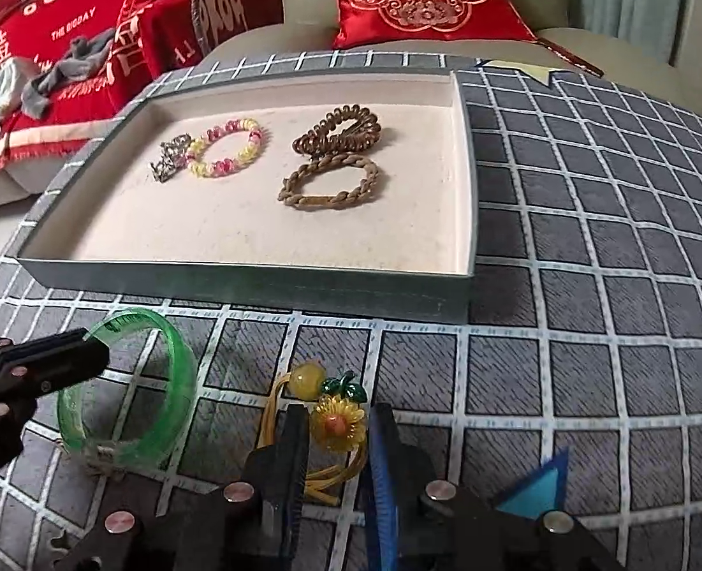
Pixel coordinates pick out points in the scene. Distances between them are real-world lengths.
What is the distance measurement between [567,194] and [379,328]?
0.514 ft

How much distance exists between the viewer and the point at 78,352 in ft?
0.456

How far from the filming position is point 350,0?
0.679m

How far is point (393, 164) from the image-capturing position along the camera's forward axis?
24.7cm

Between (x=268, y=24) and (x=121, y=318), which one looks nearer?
(x=121, y=318)

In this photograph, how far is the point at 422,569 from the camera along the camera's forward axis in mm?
58

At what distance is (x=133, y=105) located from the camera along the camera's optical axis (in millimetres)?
400

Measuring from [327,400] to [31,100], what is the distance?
141.4 centimetres

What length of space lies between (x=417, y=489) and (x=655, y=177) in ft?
0.998

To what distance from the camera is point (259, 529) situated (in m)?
0.063

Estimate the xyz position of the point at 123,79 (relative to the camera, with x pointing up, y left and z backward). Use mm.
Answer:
(502, 526, -721)

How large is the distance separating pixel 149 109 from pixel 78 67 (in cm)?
96.3

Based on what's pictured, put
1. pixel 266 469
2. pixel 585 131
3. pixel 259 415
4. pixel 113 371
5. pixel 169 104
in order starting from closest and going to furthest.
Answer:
1. pixel 266 469
2. pixel 259 415
3. pixel 113 371
4. pixel 585 131
5. pixel 169 104

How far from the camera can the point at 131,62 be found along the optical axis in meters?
0.704

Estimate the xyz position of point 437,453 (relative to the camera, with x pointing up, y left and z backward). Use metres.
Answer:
(-0.065, -0.035, -0.141)

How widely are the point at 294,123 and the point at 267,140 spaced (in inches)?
1.15

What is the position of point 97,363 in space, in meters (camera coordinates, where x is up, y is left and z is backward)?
(-0.033, 0.113, -0.147)

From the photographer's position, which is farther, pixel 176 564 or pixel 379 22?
pixel 379 22

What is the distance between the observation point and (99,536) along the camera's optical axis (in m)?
0.049

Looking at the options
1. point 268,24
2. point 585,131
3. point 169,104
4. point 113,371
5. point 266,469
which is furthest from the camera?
point 268,24

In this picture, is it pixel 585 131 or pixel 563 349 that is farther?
pixel 585 131

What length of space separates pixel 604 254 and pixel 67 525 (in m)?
0.322

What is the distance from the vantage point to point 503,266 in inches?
7.58
